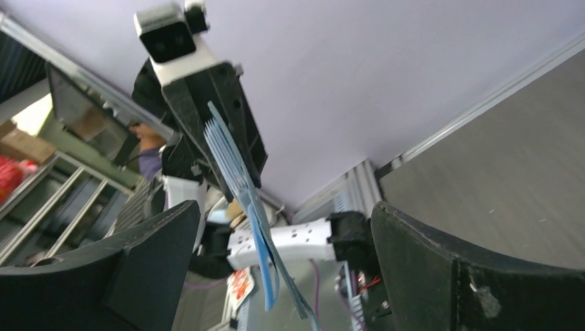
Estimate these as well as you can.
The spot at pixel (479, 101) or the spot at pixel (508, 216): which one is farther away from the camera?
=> spot at pixel (479, 101)
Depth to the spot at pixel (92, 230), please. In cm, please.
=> 360.3
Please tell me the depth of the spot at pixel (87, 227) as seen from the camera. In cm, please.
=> 357.8
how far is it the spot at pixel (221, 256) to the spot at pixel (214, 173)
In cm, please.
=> 31.9
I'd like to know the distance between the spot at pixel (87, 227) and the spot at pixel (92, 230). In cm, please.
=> 6.9
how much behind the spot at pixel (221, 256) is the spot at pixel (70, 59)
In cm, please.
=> 10.8
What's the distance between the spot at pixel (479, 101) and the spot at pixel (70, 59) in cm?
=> 92.3
